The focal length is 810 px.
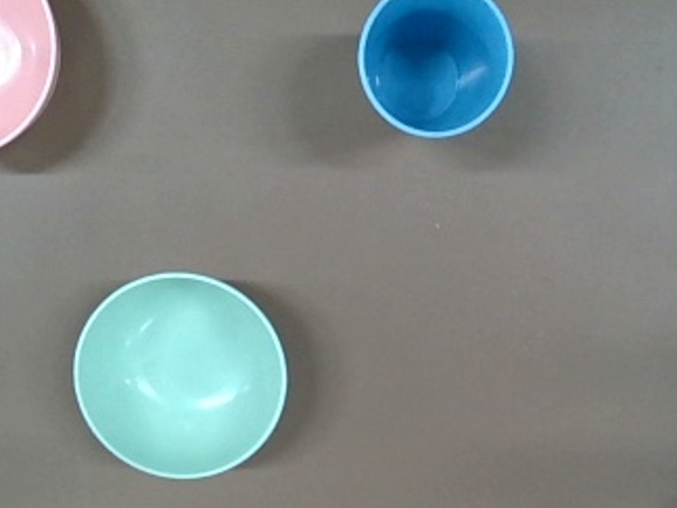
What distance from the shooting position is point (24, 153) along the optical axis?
552mm

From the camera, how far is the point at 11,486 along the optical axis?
573 millimetres

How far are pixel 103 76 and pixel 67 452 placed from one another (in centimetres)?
26.2

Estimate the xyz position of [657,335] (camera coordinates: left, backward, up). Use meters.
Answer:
(-0.224, -0.558, -0.057)

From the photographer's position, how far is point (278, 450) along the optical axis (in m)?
0.570

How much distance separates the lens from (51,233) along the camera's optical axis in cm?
55.7

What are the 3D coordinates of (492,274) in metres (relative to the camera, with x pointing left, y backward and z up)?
(-0.106, -0.556, -0.015)

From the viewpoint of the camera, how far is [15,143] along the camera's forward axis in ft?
1.809

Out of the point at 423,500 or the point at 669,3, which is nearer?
the point at 669,3

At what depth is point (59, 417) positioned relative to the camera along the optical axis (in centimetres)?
56.9

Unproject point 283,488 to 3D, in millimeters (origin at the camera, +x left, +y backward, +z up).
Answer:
(40, -573, -169)

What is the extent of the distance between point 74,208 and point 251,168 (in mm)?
123

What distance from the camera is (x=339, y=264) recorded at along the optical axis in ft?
1.828

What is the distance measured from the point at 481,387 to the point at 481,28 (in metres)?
0.243

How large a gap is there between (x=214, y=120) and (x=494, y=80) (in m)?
0.191

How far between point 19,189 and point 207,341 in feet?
0.530

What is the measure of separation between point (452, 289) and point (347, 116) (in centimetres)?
13.7

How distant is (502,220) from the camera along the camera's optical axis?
552mm

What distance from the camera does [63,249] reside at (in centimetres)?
55.8
